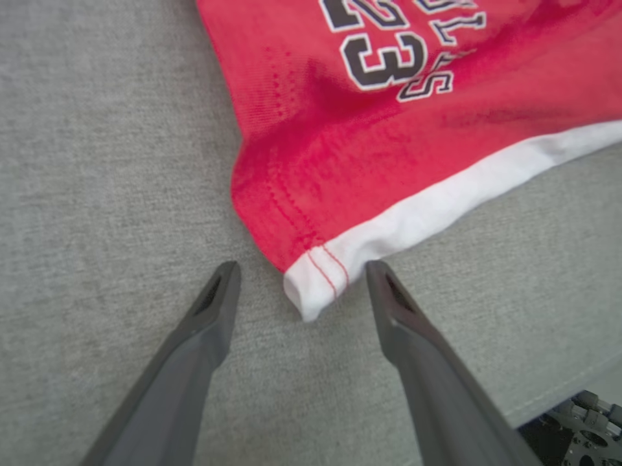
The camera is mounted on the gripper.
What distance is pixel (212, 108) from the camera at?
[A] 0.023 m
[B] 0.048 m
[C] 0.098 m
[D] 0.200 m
C
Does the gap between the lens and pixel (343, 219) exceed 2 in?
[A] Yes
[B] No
A
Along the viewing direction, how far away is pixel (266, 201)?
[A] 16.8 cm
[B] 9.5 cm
B
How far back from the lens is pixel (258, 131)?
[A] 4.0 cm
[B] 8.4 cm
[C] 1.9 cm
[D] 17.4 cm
B
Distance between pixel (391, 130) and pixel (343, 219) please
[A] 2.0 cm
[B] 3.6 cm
B
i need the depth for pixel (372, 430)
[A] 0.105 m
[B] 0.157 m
A
